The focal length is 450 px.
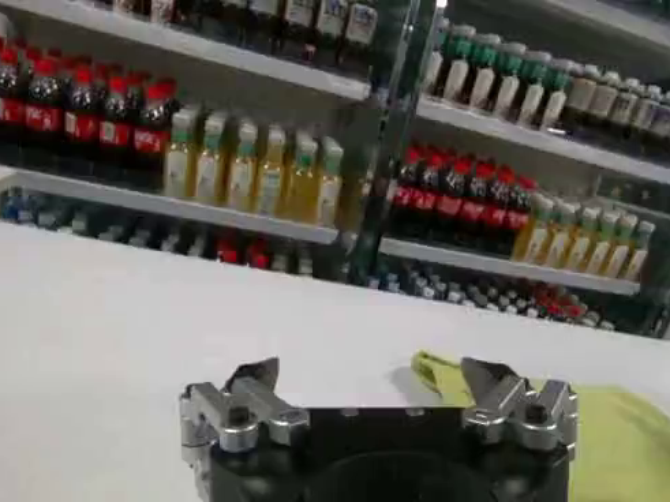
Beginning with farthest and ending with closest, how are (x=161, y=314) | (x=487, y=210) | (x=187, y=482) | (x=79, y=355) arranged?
(x=487, y=210)
(x=161, y=314)
(x=79, y=355)
(x=187, y=482)

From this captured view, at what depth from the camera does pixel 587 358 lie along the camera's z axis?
0.739m

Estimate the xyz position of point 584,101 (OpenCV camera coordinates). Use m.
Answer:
(0.664, -0.397, 1.178)

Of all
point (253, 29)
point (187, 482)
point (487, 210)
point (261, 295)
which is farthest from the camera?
point (487, 210)

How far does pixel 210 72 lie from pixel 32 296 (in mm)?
739

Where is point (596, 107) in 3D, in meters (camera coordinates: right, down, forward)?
(0.702, -0.385, 1.186)

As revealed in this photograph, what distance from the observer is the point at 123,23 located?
915 mm

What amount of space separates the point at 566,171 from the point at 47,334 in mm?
1357

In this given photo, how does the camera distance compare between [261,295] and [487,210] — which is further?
[487,210]

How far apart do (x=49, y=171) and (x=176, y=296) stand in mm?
602

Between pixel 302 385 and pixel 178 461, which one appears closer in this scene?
pixel 178 461

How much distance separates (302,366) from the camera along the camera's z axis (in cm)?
51.5

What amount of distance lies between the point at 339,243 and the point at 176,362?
69.1 centimetres

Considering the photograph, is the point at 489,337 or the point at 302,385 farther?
the point at 489,337

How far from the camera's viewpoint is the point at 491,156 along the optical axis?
1.280 meters

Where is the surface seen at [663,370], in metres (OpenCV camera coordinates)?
(0.579, 0.210, 0.769)

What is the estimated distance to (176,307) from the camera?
58.4 centimetres

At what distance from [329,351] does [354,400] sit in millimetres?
105

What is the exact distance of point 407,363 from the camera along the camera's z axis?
580mm

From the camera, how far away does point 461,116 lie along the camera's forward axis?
1.075 metres

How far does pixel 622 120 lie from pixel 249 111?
3.283 feet

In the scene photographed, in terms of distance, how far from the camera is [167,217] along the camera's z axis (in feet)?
3.636

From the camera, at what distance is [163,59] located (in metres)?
1.056
